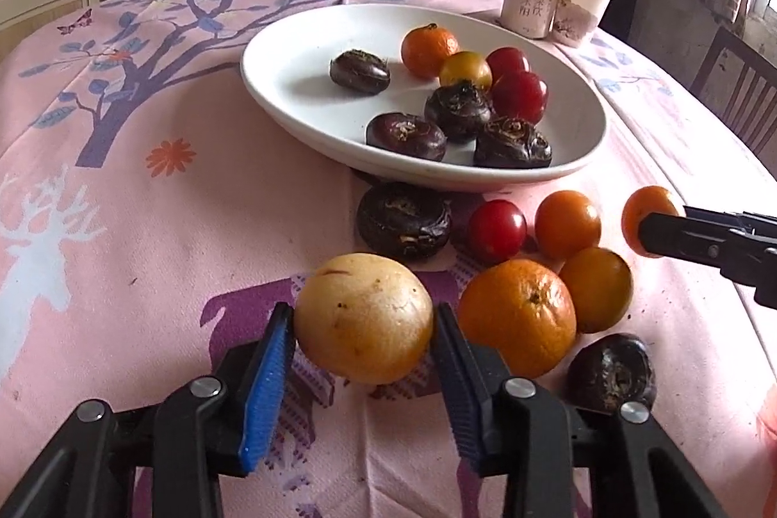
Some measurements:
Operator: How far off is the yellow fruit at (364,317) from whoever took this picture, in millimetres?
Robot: Roughly 103 millimetres.
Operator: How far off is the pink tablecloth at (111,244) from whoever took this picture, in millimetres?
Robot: Roughly 169 millimetres.
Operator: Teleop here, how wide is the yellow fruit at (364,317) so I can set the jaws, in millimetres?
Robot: Something like 40 millimetres.
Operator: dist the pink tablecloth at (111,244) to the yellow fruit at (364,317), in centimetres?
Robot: I get 14.3 centimetres.
